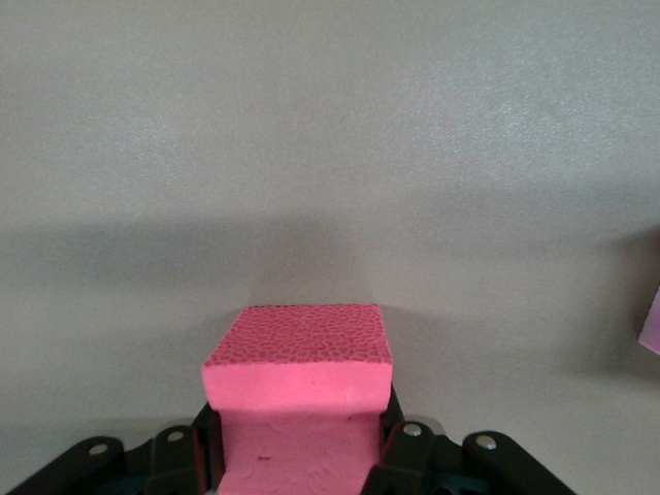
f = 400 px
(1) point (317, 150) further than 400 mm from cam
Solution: No.
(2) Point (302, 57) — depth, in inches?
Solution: 6.4 in.
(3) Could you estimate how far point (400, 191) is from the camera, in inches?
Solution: 6.6 in.
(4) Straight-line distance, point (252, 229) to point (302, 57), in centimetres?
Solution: 7.4 cm.
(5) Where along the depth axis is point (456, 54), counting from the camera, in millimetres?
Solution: 160 mm.
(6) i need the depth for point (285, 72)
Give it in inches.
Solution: 6.4 in.
